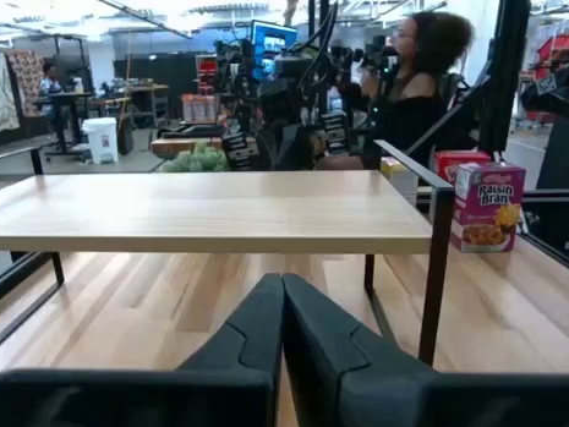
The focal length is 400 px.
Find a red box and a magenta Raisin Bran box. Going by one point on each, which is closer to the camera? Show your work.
Red box: at (448, 159), depth ≈ 62.9 cm
Magenta Raisin Bran box: at (488, 182), depth ≈ 54.3 cm
Compare the depths: 54.3 < 62.9
Answer: magenta Raisin Bran box
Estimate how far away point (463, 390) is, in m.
0.035
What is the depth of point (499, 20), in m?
0.635
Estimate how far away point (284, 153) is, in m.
0.543
